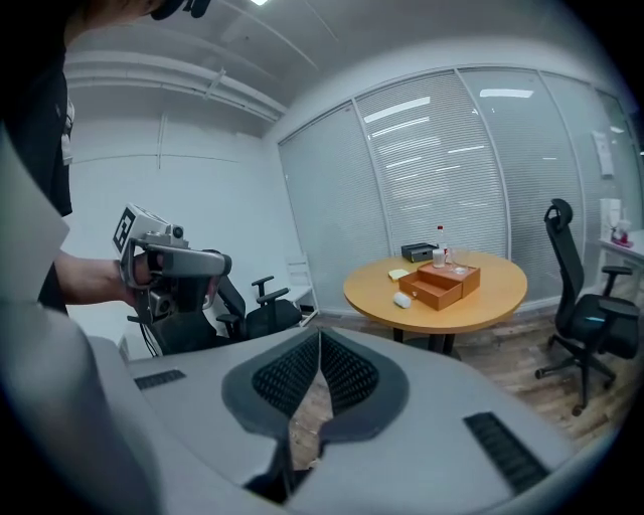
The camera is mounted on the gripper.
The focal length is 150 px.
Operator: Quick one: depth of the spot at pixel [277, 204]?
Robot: About 195.0 cm from the camera.
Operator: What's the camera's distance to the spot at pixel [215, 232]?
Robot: It's about 133.7 cm away.
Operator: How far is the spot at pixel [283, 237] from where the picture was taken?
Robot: Approximately 202.0 cm.
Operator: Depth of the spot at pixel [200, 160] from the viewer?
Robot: That's 120.2 cm.
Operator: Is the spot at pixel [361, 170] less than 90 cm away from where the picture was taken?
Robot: No
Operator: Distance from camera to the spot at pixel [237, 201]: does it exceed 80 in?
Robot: No
